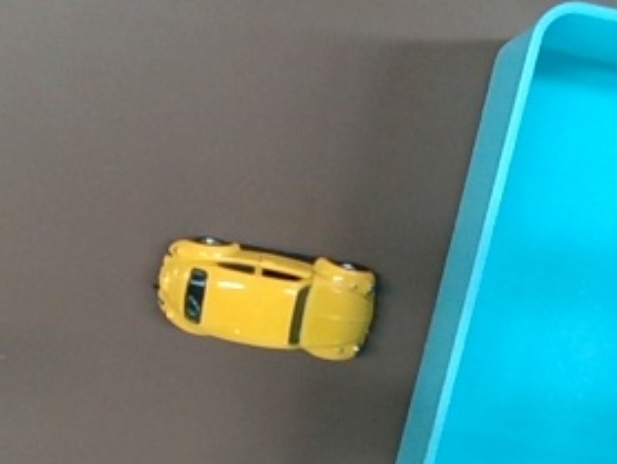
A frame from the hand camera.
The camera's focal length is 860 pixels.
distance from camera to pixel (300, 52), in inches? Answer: 16.1 inches
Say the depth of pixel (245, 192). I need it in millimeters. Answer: 423 millimeters
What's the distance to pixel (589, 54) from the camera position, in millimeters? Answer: 394 millimeters
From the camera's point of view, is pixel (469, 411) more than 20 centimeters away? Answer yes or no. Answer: yes
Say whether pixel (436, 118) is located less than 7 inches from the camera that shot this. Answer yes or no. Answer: no
